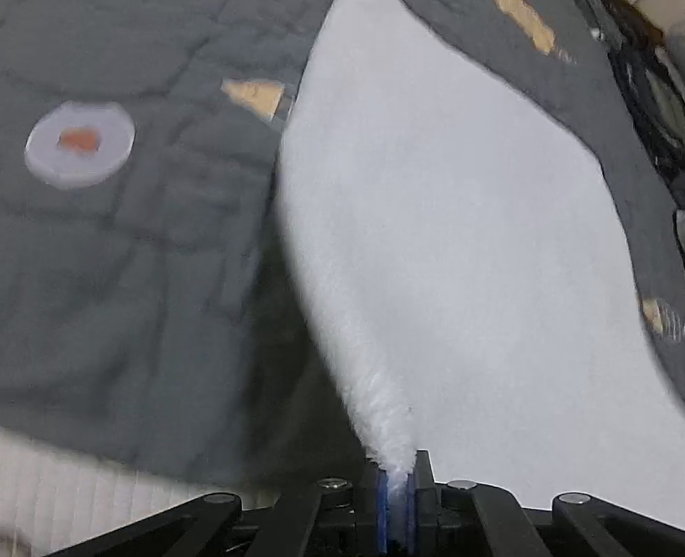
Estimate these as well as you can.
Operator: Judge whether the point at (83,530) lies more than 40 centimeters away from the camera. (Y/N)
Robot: N
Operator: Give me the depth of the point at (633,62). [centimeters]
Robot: 106.9 centimeters
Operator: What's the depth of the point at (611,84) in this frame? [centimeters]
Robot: 103.9 centimeters
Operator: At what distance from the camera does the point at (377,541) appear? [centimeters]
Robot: 10.5 centimeters
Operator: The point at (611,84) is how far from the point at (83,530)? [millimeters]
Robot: 1253 millimeters
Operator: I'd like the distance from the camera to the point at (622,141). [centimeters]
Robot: 85.3 centimeters
